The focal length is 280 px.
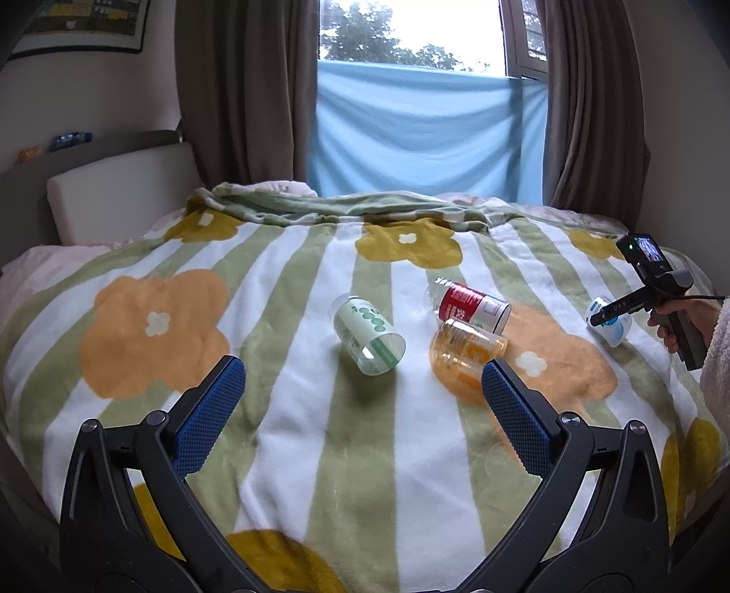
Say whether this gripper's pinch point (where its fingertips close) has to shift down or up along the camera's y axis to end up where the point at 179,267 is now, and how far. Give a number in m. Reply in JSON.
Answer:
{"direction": "up", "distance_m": 0.057}

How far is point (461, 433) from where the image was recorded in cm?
24.3

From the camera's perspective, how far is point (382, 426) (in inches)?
10.26

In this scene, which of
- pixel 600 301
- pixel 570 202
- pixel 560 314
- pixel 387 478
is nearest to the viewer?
pixel 387 478

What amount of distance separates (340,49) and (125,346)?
1255 mm

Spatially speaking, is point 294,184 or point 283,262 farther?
point 294,184

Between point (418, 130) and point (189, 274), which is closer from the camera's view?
point (189, 274)

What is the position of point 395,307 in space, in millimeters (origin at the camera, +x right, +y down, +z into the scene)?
(50, 44, 445)

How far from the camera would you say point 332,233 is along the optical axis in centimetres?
66.3

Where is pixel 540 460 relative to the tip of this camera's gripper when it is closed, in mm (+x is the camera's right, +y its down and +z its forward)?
(54, 20, -71)

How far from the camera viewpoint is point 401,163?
111.3cm

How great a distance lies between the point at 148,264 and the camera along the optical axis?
1.466 feet

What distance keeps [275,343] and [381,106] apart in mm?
1040

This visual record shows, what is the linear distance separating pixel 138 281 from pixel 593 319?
0.77 meters

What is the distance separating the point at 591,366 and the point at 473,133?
3.495 feet

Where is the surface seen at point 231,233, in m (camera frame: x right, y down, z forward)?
(-0.330, -0.115, 0.639)

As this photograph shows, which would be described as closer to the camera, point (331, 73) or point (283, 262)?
point (283, 262)

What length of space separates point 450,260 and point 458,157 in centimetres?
74.2

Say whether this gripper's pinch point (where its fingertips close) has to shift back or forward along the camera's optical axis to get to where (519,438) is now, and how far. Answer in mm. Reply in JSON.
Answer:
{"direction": "back", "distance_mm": 56}

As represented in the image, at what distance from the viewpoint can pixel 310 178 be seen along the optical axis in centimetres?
116.7

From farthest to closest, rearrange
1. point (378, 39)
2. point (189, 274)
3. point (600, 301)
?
point (378, 39), point (189, 274), point (600, 301)

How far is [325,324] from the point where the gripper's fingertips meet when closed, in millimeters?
285

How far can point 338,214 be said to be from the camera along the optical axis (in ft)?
2.47

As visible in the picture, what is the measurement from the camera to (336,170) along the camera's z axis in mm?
1149

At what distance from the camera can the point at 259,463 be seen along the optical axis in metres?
0.21

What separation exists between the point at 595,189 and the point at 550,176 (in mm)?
246

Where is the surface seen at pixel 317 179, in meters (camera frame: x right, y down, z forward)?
(-0.204, -0.438, 1.169)
